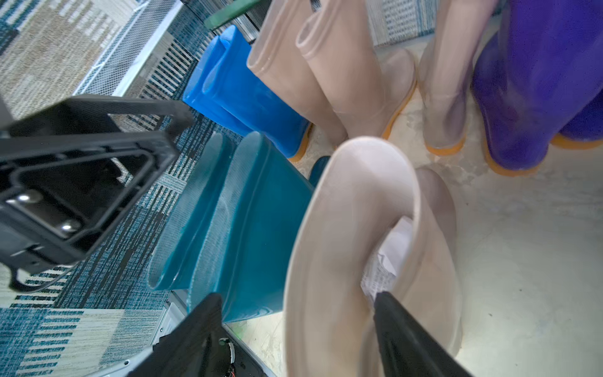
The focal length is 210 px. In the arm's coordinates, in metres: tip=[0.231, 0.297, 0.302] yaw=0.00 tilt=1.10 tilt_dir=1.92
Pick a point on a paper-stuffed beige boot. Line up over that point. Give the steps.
Paper-stuffed beige boot: pixel (367, 87)
Where the gripper would land: (414, 318)
Error right in the picture ~ 0.028 m, ignoring height (the point only appears left of the landing spot because of the viewpoint)
Error up in the picture ~ 0.294 m
Picture right, in the arm's axes = (cos(yaw), sin(yaw)) = (cos(0.00), sin(0.00)) = (1.000, 0.000)
Picture up, in the arm's axes = (-sin(yaw), cos(yaw)) = (0.000, 1.000)
Move = error right * picture right + error up * picture up = 0.028 * (1.000, 0.000) + 0.294 * (0.000, 1.000) = (0.028, 0.294) m
New position = tip + move = (0.231, 0.297) + (0.028, 0.294) = (0.259, 0.591) m
Distance to move = sqrt(0.028**2 + 0.294**2) = 0.295 m
Lined up before the move (within 0.02 m)? 0.295 >= 0.02, so no
